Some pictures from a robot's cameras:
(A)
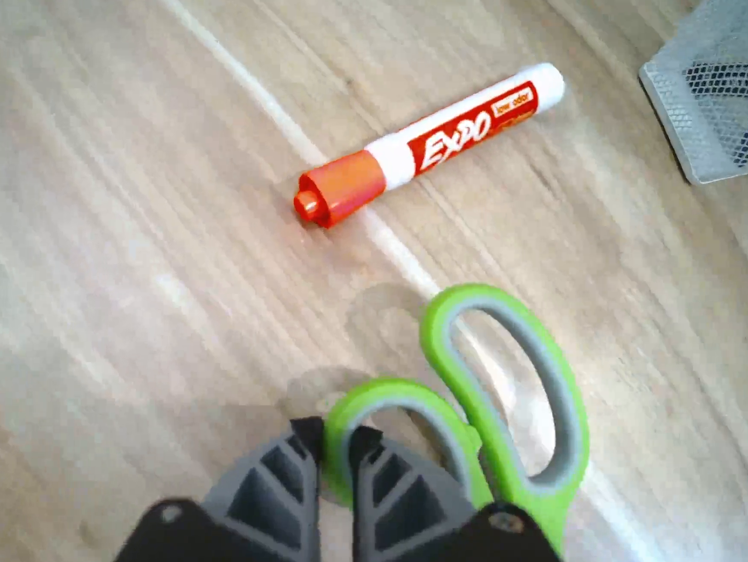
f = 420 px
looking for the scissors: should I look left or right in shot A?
right
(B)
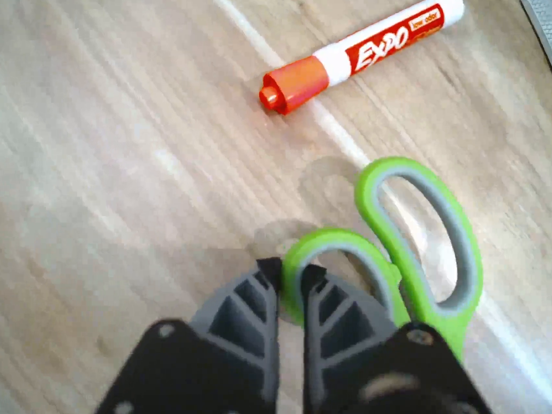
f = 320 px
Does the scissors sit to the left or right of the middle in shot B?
right
